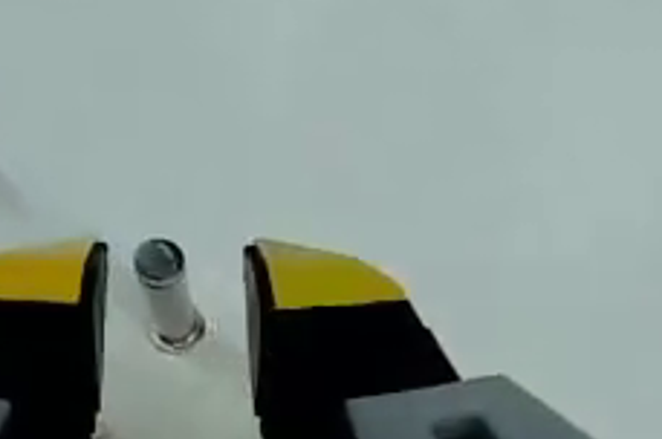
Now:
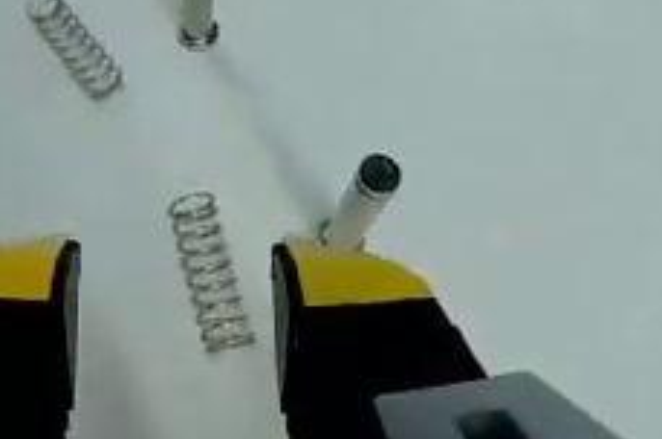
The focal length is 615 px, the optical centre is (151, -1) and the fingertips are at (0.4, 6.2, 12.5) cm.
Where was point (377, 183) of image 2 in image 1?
[158, 272]
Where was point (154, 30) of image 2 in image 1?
out of view
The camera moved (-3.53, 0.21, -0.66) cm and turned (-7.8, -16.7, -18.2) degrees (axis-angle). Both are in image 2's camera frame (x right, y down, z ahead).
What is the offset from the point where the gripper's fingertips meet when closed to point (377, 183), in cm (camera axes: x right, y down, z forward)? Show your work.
Same point in image 1: (158, 272)
Lens distortion: too large to triangulate
Depth by eye ≈ 14.7 cm
Right of the camera ≈ 5.9 cm
Down from the camera ≈ 4.8 cm
Offset = (right, down, depth) − fingertips = (5.9, 4.8, 14.7) − (0.4, 6.2, 12.5) = (5.5, -1.4, 2.2) cm
Between the fingers? no
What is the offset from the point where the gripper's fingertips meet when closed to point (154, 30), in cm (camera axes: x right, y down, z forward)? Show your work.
Same point in image 1: out of view, so can't triangulate
Depth by eye ≈ 25.4 cm
Right of the camera = (x − centre x) × depth ÷ focal length = (154 − 151) × 25.4 ÷ 615 = 0.1 cm
Down from the camera = (y − centre y) × depth ÷ focal length = (30 − (-1)) × 25.4 ÷ 615 = 1.3 cm
Offset = (right, down, depth) − fingertips = (0.1, 1.3, 25.4) − (0.4, 6.2, 12.5) = (-0.3, -4.9, 12.9) cm
Between the fingers? no
